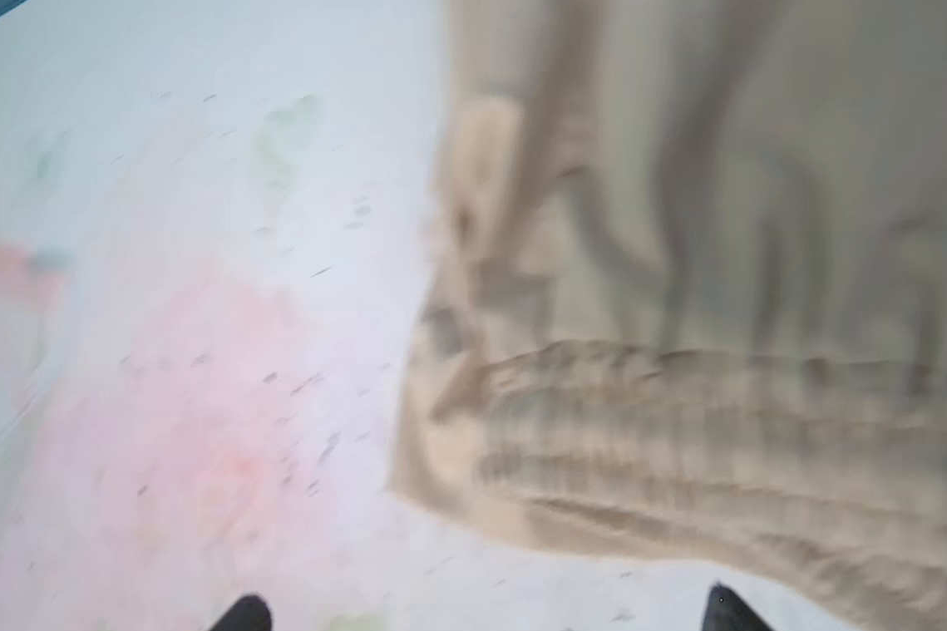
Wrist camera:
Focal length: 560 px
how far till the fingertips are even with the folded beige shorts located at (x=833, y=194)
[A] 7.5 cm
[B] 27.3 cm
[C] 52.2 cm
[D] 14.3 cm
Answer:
A
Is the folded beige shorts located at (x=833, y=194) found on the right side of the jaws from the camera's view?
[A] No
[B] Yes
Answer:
B
